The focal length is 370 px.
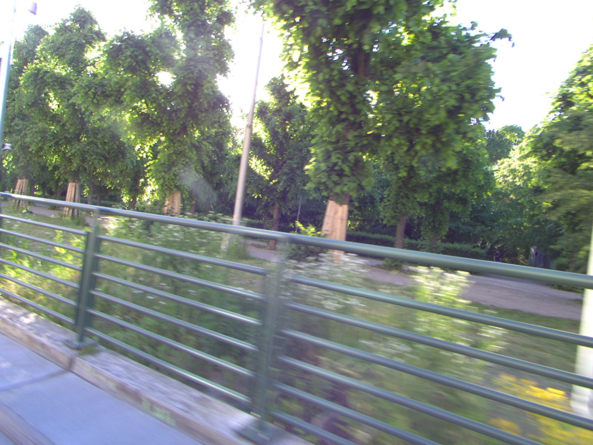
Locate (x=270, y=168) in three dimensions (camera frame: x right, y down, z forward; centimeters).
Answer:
(-139, -279, 1954)

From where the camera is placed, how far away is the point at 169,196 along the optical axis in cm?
1305

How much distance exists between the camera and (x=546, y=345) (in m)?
5.84

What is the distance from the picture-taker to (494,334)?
5952 millimetres

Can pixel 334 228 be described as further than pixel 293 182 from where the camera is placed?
No

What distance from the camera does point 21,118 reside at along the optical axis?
50.7 ft

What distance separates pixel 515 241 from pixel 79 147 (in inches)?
1839

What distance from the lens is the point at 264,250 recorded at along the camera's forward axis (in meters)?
18.6

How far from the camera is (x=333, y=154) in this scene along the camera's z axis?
9.45 metres

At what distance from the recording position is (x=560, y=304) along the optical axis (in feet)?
40.2

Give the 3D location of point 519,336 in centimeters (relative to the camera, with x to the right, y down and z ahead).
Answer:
(362, 179, 608)

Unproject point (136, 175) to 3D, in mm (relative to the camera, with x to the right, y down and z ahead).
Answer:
(-12024, -3347, 26912)

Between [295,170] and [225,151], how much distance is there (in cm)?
669

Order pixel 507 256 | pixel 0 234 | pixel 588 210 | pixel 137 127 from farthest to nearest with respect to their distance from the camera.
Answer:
pixel 507 256 → pixel 137 127 → pixel 588 210 → pixel 0 234

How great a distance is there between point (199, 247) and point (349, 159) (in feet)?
17.1

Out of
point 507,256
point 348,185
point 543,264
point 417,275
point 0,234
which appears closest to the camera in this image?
point 0,234

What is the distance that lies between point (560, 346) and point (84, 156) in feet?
56.7

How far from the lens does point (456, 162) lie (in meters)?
8.96

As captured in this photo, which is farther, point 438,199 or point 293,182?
point 438,199

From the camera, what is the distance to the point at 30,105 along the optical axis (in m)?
16.0

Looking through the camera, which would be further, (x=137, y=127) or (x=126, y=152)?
(x=126, y=152)

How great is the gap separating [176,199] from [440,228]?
1576 centimetres

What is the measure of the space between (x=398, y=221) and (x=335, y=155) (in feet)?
24.7
